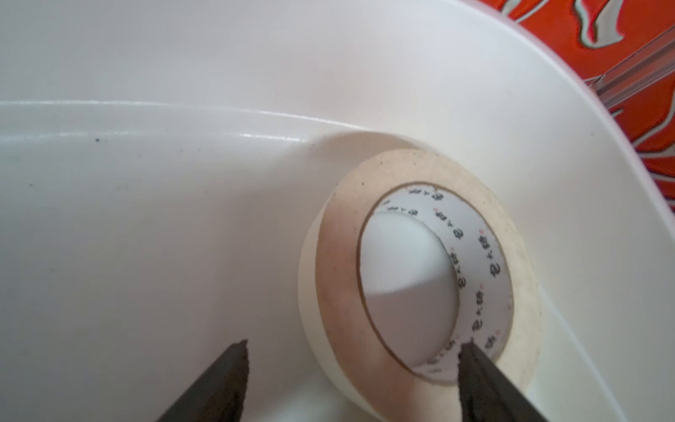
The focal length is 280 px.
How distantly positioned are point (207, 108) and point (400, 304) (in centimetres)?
13.4

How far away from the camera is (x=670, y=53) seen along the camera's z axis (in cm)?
32.1

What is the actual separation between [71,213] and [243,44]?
0.305 feet

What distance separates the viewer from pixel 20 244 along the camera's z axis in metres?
0.11

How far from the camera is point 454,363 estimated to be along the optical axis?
0.14 meters

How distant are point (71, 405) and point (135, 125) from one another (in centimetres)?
10.1

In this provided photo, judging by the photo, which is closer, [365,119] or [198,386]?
[198,386]

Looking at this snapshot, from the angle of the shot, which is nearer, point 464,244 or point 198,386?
point 198,386

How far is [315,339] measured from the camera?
120 mm

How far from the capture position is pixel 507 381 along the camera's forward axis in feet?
0.25

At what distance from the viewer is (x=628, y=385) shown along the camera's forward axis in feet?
0.43

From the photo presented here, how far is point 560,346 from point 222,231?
7.28 inches

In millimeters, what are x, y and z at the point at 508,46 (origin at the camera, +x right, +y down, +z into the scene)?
(80, -72, 127)

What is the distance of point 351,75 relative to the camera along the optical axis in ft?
0.44

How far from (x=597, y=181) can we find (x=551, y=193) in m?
0.02

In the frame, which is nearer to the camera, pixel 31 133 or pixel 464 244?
pixel 31 133

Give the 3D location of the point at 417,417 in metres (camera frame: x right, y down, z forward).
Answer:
(0.028, 0.067, 0.101)

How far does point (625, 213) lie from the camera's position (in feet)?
0.42

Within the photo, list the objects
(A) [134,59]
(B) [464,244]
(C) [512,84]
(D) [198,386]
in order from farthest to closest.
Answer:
(B) [464,244]
(C) [512,84]
(A) [134,59]
(D) [198,386]

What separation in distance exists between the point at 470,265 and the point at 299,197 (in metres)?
0.10

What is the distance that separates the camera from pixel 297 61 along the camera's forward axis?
0.12m

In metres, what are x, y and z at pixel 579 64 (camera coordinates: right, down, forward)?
(0.305, -0.174, 0.337)

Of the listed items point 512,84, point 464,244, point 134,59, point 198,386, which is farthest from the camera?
point 464,244
